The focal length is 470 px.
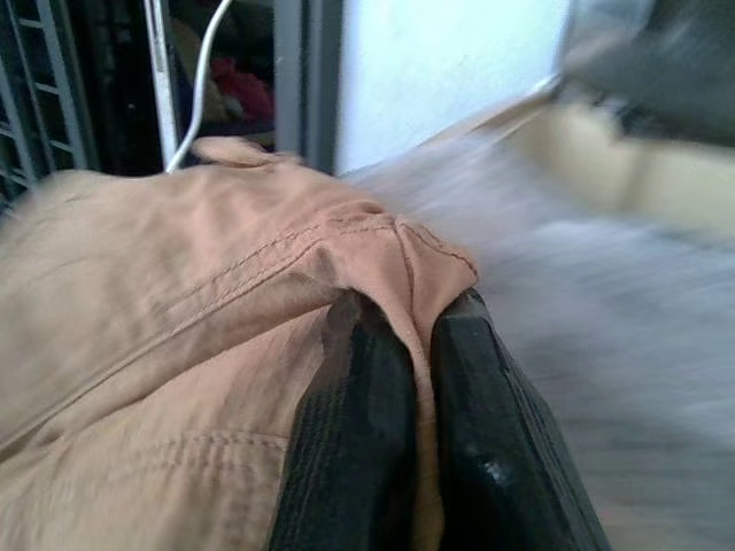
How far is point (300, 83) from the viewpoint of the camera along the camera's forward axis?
27.50 inches

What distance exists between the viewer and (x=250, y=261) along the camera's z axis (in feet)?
0.362

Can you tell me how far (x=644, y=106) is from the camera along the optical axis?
1.220 feet

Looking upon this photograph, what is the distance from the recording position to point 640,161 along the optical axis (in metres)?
0.382

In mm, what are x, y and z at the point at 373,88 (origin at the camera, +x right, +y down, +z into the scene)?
(13, -270, 697)

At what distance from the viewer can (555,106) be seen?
0.385 meters

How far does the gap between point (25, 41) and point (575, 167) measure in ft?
4.026

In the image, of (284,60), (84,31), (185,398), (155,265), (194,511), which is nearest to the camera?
(194,511)

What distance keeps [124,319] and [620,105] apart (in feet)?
1.326

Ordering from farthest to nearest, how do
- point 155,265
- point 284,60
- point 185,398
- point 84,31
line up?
point 84,31 > point 284,60 > point 155,265 > point 185,398

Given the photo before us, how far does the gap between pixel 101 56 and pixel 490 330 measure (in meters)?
1.303

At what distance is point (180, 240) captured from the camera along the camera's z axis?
0.128m

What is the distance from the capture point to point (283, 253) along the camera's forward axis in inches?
4.14

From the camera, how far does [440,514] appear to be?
6.1cm

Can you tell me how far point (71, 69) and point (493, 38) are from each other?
38.61 inches

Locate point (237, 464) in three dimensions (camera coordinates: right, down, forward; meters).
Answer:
(-0.021, 0.033, 0.076)

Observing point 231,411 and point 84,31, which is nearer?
point 231,411

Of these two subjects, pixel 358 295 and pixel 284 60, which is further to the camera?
pixel 284 60

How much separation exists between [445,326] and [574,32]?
15.92 inches

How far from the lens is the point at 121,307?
121 mm

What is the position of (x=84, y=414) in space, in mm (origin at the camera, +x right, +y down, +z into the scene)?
(-69, 36, 113)
